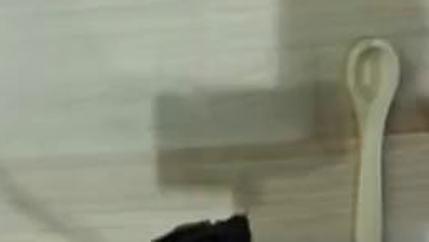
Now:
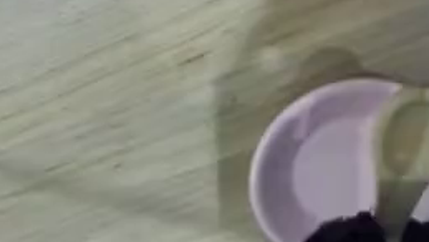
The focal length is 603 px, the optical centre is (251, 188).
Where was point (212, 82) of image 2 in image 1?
out of view
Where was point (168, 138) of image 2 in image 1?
out of view
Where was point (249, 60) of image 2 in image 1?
out of view
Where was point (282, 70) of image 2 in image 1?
out of view
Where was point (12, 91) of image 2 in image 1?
out of view
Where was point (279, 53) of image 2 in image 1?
out of view
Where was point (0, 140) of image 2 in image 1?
out of view
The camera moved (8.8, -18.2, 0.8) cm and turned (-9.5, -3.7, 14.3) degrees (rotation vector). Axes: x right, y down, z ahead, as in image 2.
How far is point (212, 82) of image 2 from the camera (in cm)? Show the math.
Match in image 1: out of view, so can't triangulate
Depth ≈ 21.5 cm
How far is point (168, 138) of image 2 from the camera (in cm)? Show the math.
Match in image 1: out of view, so can't triangulate
Depth ≈ 22.3 cm
